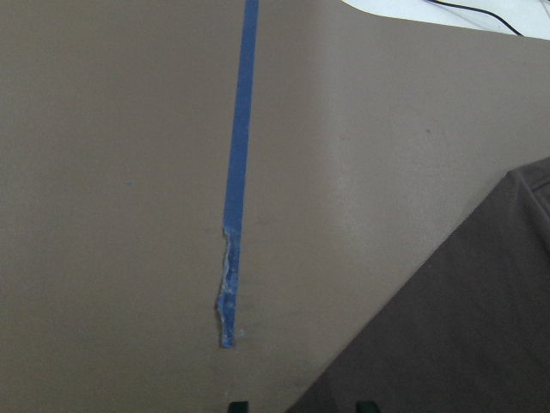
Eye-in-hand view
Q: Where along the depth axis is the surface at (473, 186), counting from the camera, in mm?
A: 243
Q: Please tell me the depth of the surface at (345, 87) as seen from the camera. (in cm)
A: 27.2
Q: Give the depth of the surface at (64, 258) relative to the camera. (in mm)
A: 190
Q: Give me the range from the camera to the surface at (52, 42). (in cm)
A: 25.9
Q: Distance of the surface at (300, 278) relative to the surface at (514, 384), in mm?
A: 111
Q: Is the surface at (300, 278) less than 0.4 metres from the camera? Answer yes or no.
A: Yes.
